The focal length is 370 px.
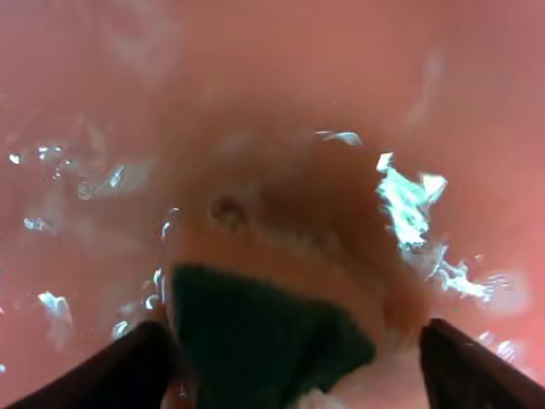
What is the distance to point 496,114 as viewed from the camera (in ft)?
0.279

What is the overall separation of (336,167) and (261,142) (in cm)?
1.7

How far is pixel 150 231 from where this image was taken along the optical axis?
8.3cm

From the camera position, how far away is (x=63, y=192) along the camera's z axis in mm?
81

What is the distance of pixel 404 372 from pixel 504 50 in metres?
0.083

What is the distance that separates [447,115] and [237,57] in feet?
0.164

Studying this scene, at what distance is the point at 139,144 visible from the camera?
80 mm

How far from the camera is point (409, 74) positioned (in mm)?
81

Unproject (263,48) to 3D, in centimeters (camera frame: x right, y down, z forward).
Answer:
(-0.2, -3.2, 7.7)

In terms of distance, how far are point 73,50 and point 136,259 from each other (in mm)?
44

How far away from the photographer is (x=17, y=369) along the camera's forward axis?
9.1 centimetres

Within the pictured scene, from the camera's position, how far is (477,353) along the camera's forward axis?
2.74 inches

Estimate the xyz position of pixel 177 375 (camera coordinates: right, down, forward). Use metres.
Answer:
(-0.023, 0.041, 0.090)

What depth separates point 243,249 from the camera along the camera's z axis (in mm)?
83
